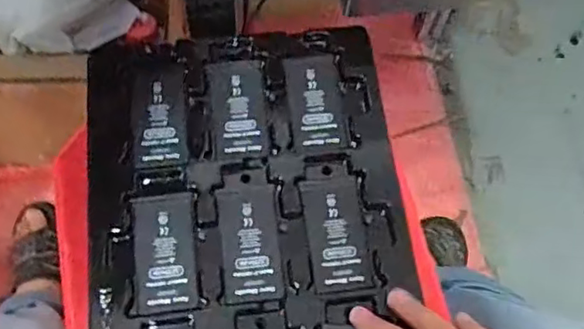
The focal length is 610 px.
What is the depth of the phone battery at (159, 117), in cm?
47.2
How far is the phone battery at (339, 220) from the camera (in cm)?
44.8
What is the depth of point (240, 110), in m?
0.47
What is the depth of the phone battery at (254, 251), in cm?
44.0
